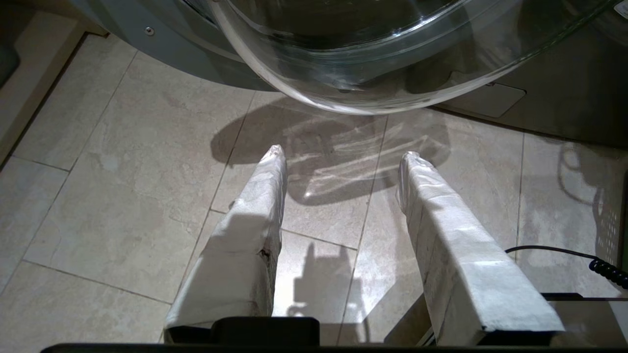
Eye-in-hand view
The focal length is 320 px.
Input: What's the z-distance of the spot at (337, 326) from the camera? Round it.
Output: Approximately 62 centimetres.
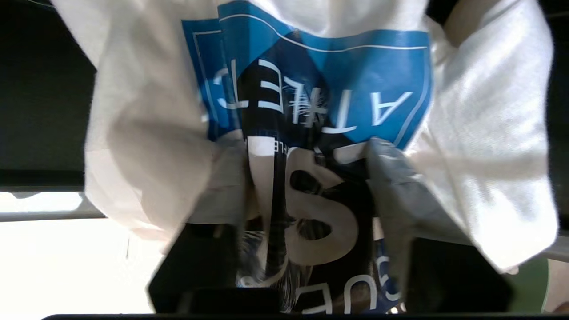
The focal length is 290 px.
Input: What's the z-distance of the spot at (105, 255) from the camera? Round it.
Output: Approximately 44 centimetres.
